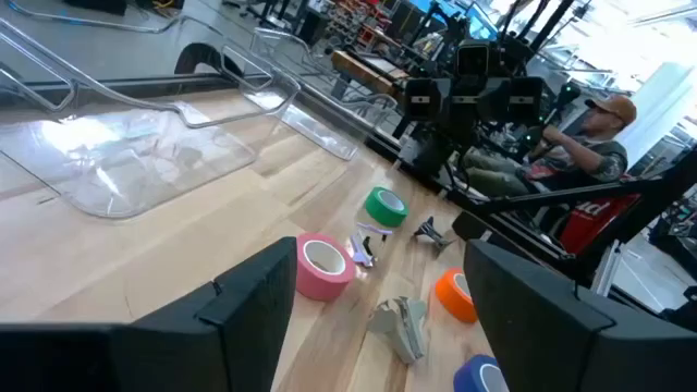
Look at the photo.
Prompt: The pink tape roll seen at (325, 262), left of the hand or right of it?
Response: Looks like left.

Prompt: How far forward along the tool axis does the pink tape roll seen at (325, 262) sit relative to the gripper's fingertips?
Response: About 7.6 in.

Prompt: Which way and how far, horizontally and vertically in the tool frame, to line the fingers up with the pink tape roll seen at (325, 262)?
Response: Move 1.4 in left and 4.4 in down.

